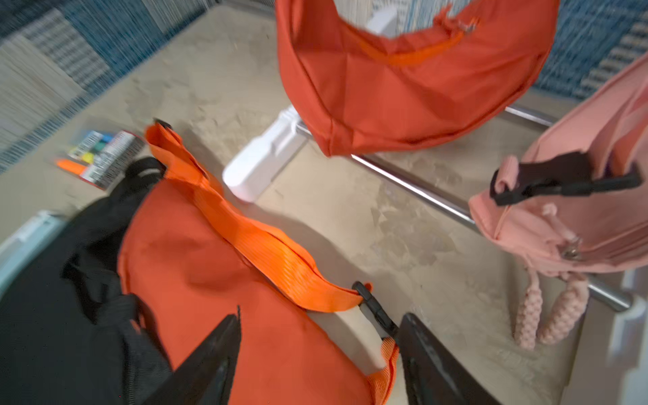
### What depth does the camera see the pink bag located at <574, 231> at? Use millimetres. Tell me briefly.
About 164 mm from the camera.

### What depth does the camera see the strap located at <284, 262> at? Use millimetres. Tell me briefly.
About 240 mm from the camera.

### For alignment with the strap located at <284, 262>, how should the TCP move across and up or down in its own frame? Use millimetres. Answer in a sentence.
Go 39 mm to the left and 74 mm down.

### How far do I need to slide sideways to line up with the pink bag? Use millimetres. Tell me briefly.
183 mm to the right, more or less.

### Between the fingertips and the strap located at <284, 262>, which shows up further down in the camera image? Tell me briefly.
In the camera image, the fingertips appear further down.

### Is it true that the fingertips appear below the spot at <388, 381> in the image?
No.

